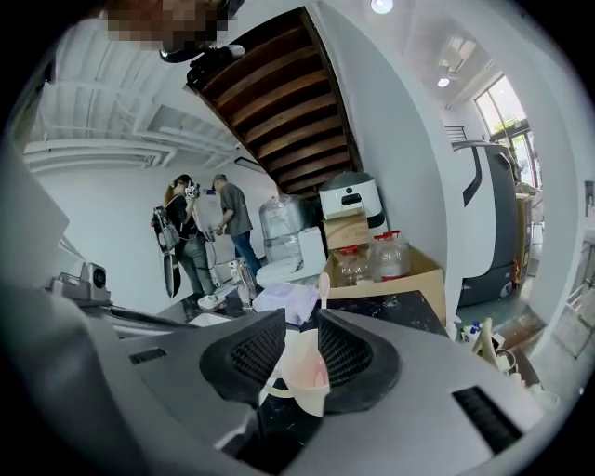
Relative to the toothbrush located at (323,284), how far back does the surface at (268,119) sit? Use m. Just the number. 1.19
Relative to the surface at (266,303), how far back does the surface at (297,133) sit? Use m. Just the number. 1.20
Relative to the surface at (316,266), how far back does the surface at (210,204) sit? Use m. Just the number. 1.33
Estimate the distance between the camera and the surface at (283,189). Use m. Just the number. 2.41
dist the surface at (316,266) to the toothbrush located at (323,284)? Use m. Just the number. 0.88
